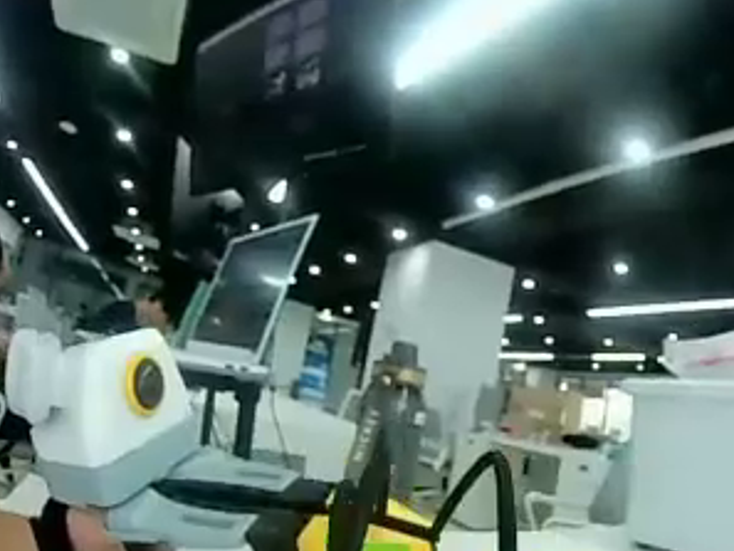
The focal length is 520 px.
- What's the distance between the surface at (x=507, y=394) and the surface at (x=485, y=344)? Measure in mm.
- Roughly 954 mm in a straight line.
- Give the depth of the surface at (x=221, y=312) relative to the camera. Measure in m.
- That's 0.95 m.
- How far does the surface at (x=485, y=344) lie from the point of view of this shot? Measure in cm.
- Looks like 532 cm.
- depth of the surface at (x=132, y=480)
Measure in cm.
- About 19 cm.
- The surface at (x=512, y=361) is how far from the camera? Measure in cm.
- 552 cm, roughly.
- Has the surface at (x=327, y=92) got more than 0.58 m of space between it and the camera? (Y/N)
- Y.
